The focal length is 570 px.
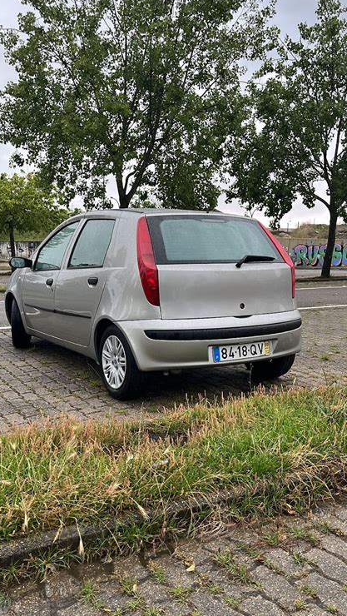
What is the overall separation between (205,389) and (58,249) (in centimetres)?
215

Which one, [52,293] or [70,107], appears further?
[70,107]

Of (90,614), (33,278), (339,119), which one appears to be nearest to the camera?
(90,614)

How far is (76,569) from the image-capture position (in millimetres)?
2312

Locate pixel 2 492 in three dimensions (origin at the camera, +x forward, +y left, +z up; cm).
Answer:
(254, 77, -82)

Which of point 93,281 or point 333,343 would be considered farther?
point 333,343

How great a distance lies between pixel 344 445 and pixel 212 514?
1065 mm

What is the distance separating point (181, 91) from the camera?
19.2m

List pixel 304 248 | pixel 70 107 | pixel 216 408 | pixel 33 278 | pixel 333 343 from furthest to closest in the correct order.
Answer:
1. pixel 304 248
2. pixel 70 107
3. pixel 333 343
4. pixel 33 278
5. pixel 216 408

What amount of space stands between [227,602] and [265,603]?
0.14 m

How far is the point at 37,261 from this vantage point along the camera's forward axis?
6.46 m

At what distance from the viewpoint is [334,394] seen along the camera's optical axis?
4461 millimetres

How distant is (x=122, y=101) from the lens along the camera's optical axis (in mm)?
18510

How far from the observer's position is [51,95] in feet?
62.7

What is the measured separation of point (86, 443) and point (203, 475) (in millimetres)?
748

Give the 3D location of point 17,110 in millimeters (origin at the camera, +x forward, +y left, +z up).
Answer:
(18986, 5157, 6546)

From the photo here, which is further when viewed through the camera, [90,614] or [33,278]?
[33,278]

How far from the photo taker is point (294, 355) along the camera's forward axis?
206 inches

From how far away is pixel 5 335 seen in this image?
7806 millimetres

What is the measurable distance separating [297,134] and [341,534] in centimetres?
2235

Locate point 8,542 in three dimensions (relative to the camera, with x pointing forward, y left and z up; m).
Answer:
(2.29, 0.67, -0.95)

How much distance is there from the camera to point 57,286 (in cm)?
567

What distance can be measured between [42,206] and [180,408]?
3160 cm
